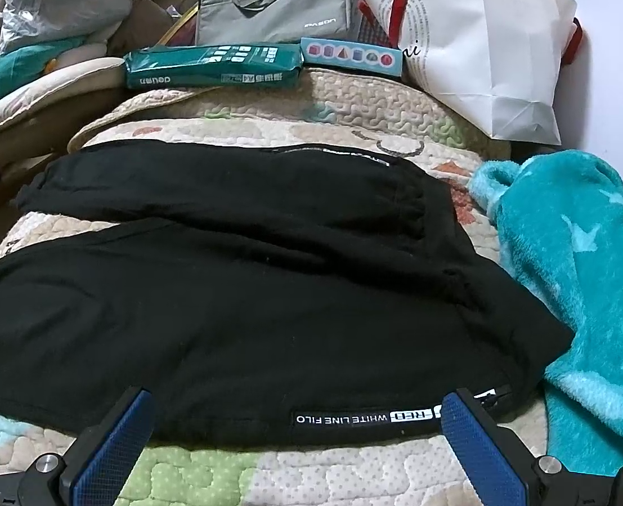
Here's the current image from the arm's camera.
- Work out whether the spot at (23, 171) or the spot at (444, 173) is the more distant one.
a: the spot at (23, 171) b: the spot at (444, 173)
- a: the spot at (23, 171)
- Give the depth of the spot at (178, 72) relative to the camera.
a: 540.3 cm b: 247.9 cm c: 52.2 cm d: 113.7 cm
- c: 52.2 cm
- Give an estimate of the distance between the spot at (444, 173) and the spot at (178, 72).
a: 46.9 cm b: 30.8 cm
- a: 46.9 cm
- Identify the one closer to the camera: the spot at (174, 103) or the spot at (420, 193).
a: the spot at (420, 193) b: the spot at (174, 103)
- a: the spot at (420, 193)
